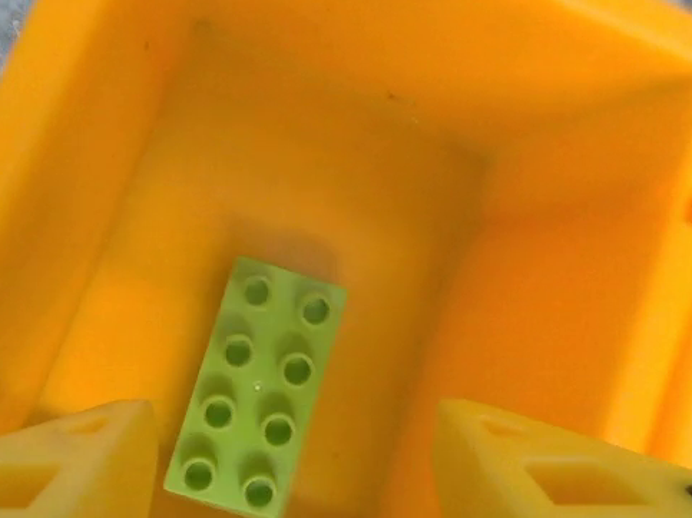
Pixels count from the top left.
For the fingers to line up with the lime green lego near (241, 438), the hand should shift 1.3 cm left.
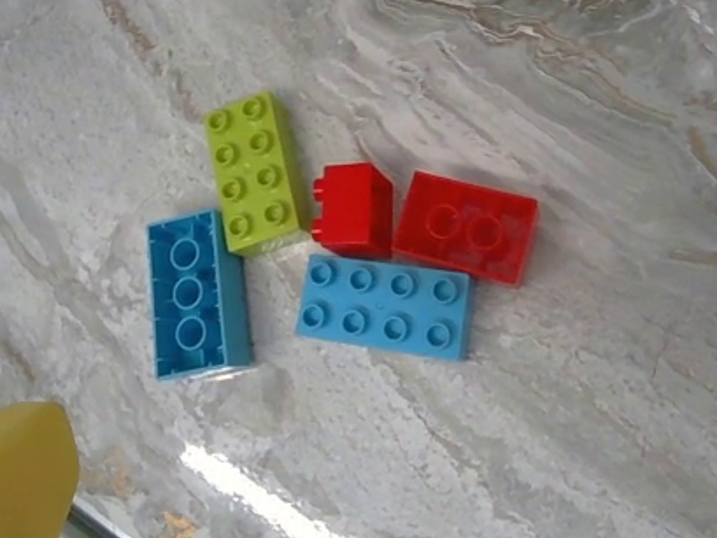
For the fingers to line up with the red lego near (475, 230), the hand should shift 2.7 cm right.
